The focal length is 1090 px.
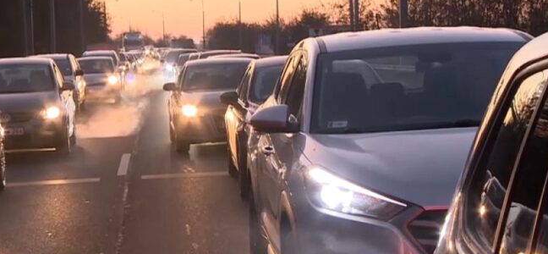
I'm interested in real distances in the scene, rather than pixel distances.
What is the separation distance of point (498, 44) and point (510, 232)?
14.9ft

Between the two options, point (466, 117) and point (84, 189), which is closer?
point (466, 117)

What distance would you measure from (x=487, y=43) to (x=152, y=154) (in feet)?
35.5

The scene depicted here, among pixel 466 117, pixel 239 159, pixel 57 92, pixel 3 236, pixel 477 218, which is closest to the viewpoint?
pixel 477 218

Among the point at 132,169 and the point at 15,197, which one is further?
the point at 132,169

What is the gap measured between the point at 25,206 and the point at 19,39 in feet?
151

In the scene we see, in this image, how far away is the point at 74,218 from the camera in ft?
36.0

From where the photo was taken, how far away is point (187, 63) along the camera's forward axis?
19056 mm

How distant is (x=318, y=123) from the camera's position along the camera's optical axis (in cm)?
661

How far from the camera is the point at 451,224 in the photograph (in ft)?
10.8

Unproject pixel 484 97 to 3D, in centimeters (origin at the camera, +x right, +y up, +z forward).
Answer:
(131, 18, 677)

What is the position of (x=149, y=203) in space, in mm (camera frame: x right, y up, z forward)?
(-1359, -834, 11834)

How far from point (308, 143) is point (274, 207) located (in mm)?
496

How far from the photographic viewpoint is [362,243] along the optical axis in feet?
16.9

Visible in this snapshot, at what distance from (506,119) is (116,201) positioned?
30.8ft

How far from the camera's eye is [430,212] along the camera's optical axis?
5129 millimetres

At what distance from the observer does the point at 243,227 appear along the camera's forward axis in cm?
1016

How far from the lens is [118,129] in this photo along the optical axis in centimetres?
2281

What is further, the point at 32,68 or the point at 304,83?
the point at 32,68

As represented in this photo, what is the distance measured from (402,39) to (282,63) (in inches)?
296

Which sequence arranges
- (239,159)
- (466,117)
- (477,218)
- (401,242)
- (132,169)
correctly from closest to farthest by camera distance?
(477,218), (401,242), (466,117), (239,159), (132,169)

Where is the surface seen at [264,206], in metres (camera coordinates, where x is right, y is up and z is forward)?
(-0.06, -0.52, 7.17)

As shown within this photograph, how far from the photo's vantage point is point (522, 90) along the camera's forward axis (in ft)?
9.71
